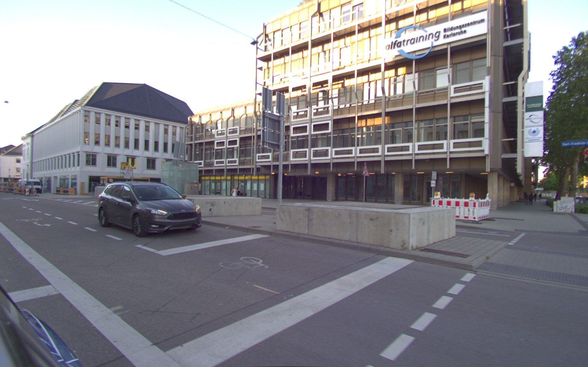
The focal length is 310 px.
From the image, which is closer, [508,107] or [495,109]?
[495,109]

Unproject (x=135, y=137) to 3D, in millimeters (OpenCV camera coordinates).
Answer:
(-26404, -7506, 52547)

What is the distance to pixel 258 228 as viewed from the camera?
9.04m

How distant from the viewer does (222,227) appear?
32.2 ft

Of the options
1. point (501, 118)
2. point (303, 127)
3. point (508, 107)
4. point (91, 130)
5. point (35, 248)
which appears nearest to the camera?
point (35, 248)

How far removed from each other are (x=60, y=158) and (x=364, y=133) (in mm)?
54856

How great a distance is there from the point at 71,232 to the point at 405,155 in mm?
23602

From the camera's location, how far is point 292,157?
31883 mm

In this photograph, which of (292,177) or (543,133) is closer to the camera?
(543,133)

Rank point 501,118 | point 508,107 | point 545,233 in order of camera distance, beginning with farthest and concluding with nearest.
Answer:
point 508,107, point 501,118, point 545,233

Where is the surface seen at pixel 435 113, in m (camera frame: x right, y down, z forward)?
(11.63, -5.40, 24.40)

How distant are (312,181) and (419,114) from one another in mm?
17157

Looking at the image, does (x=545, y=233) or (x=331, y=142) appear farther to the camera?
(x=331, y=142)

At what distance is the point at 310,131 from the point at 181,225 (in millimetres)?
23387

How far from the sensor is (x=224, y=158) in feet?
147

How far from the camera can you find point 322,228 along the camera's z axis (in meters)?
7.76

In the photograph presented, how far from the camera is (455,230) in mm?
8806

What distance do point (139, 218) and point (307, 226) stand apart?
178 inches

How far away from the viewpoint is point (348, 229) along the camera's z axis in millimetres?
7224

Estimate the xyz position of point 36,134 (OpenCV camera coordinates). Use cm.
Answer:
(-5731, -1069, 6924)

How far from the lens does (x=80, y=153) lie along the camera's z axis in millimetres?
46346

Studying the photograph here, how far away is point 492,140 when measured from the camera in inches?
868

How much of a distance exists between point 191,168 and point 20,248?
28.6 m
